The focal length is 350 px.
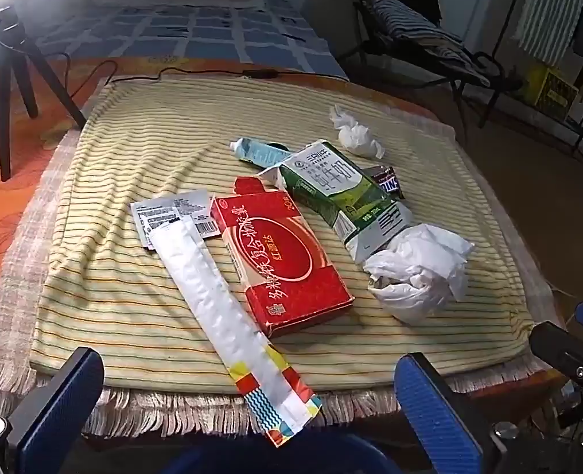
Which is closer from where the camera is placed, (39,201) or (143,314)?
(143,314)

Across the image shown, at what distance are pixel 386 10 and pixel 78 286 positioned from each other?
142.4 cm

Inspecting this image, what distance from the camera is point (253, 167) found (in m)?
0.394

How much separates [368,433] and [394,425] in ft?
0.081

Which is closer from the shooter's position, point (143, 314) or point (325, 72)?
point (143, 314)

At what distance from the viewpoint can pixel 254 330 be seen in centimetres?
25.2

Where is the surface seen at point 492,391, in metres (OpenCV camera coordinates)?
(0.205, 0.148, 0.287)

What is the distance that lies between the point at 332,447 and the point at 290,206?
0.763 ft

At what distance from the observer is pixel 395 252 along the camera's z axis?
0.978ft

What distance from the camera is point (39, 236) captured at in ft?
0.881

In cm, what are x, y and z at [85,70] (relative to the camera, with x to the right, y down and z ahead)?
(-37.2, -32.0, 52.9)

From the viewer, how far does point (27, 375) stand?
0.622 feet

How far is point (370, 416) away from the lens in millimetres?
247

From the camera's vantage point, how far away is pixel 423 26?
1.096 m

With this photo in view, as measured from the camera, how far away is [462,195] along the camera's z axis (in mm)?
484

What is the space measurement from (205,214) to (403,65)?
202.3 cm

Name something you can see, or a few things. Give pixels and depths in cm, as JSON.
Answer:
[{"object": "flat red cardboard box", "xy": [283, 265], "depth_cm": 28.8}, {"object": "yellow striped cloth", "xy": [105, 220], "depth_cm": 29.0}, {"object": "long white padded wrapper", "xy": [221, 318], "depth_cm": 24.9}]

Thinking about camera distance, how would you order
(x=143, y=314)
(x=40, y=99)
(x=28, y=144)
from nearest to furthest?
1. (x=143, y=314)
2. (x=28, y=144)
3. (x=40, y=99)
